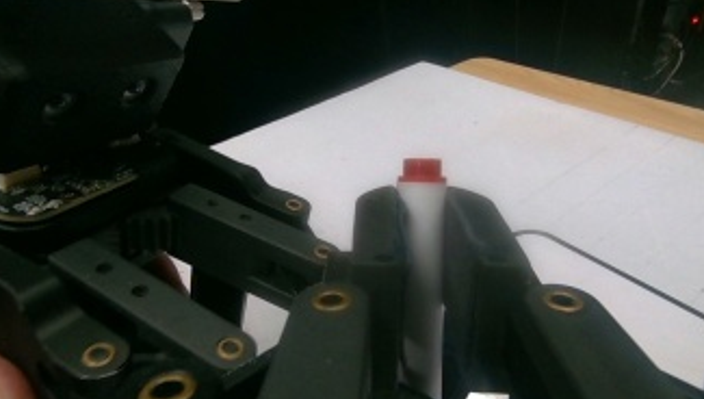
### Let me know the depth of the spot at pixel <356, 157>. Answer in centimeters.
The depth is 40.8cm.

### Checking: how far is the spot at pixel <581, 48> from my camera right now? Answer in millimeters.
I'd estimate 1377mm.

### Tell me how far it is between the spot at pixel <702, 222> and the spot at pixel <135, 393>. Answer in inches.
I'd say 12.8in.

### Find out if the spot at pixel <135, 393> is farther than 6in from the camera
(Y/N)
N.

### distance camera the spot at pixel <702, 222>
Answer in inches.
10.8in from the camera.

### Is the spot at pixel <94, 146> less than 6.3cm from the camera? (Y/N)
N.

